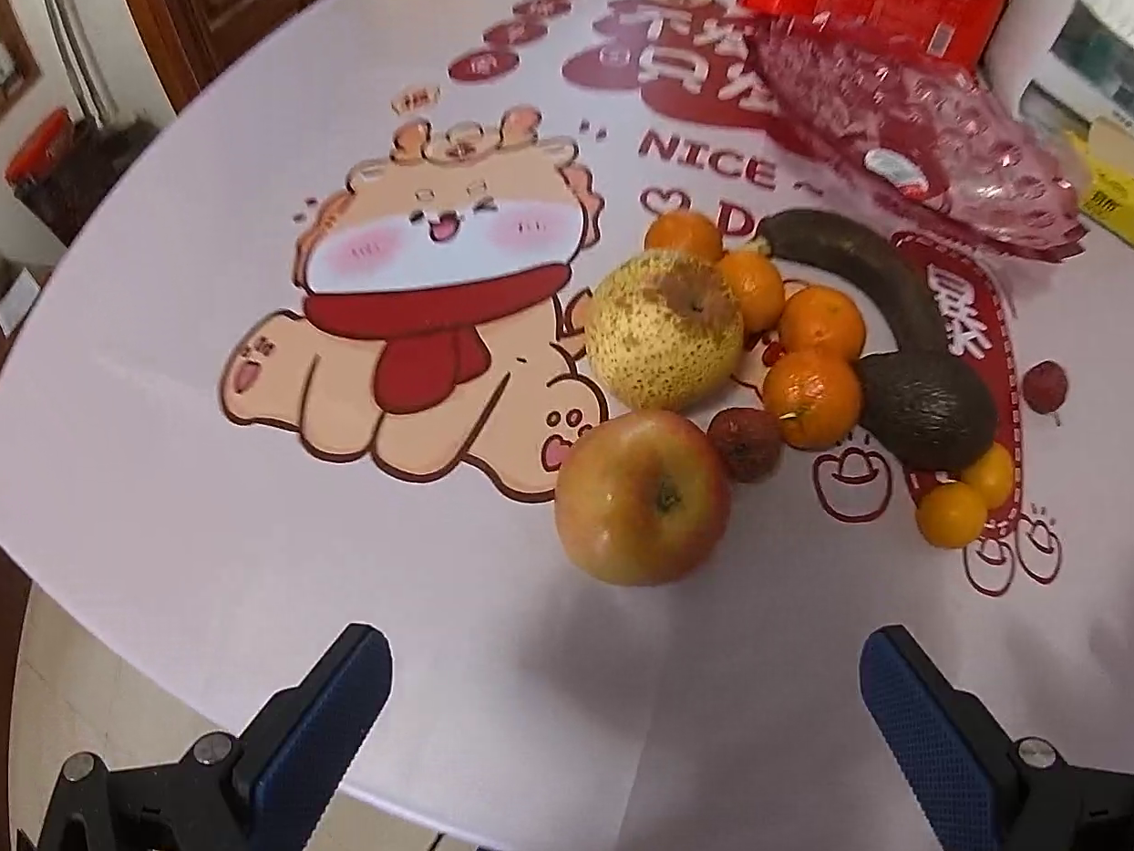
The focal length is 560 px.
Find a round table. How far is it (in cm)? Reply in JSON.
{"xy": [167, 491], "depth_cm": 21.9}
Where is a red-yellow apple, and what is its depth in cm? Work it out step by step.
Pixel: (643, 499)
Edges: (556, 529), (725, 472)
Size in pixels = √((725 - 556)² + (529 - 472)²) = 178 px
Real size ≈ 6.3 cm
Depth = focal length · real size / size in pixels = 560 · 6.3 / 178 = 19.8 cm
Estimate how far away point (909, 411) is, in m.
0.226
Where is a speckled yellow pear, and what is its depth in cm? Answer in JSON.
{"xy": [664, 329], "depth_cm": 20.4}
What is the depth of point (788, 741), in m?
0.211
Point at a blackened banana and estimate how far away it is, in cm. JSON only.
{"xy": [860, 274], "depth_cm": 28.1}
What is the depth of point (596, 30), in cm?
38.4
